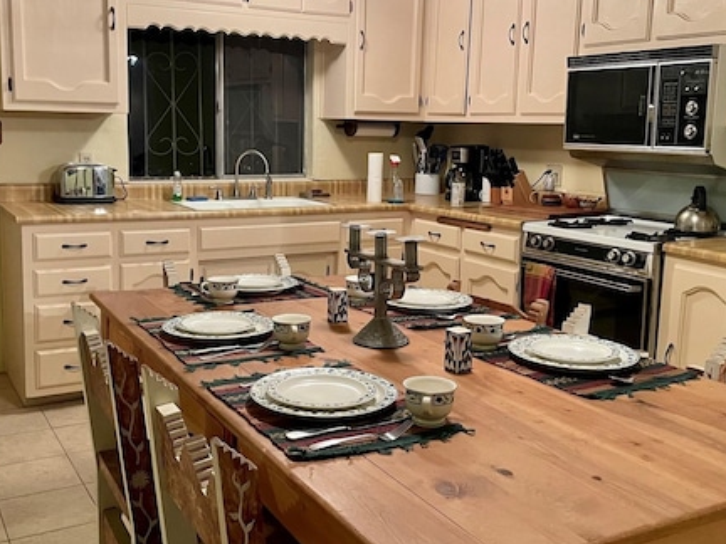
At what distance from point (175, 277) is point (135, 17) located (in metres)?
1.97

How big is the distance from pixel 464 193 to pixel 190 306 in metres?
2.73

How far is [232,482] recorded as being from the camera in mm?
1213

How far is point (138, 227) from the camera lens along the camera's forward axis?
386cm

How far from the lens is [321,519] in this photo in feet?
4.22

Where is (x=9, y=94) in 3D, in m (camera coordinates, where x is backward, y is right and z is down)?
(-3.78, -1.64, -0.82)

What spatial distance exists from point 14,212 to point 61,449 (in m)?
1.14

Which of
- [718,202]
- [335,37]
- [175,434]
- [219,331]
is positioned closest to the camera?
[175,434]

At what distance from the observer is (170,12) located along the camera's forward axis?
4.14 meters

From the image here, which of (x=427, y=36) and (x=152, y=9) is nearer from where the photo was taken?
(x=152, y=9)

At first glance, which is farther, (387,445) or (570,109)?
(570,109)

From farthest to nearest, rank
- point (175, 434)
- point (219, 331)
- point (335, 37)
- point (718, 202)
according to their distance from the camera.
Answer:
point (335, 37)
point (718, 202)
point (219, 331)
point (175, 434)

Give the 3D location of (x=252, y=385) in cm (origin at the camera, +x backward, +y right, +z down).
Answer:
(-168, -22, 23)

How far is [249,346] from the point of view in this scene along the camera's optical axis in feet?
6.56

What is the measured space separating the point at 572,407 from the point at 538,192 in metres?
3.16

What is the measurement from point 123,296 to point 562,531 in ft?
5.66

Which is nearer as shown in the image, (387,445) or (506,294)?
(387,445)

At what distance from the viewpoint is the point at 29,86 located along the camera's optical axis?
12.5 feet

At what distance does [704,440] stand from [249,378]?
34.8 inches

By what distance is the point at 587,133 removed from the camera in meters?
3.91

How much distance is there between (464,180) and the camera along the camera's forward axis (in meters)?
4.97

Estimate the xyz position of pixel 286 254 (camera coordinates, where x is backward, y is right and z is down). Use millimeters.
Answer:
(-4287, -397, -92)

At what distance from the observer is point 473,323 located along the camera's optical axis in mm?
2034
